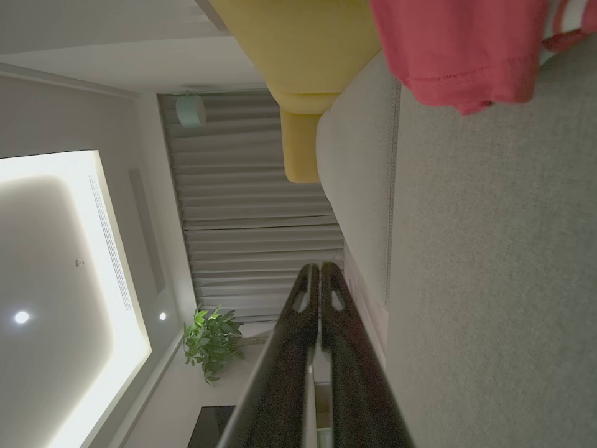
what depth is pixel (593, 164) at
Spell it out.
eleven centimetres
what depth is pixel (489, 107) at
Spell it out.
eighteen centimetres
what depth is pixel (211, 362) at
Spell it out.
three hundred twenty-five centimetres
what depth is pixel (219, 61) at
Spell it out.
two hundred thirteen centimetres
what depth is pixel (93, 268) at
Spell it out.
two hundred sixty-six centimetres
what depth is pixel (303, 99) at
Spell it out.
one hundred sixty-six centimetres
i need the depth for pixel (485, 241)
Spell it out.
eighteen centimetres
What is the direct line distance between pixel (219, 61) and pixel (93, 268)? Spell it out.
one hundred ninety-six centimetres
